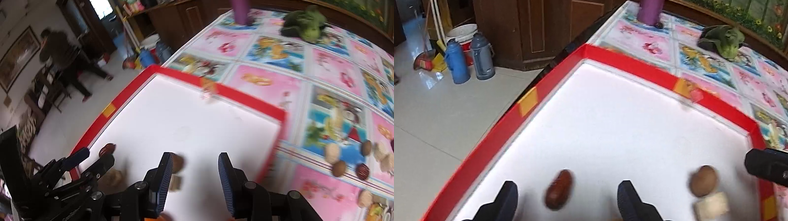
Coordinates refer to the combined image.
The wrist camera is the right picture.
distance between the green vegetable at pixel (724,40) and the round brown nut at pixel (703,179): 40.1cm.
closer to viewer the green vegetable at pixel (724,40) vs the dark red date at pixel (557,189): The dark red date.
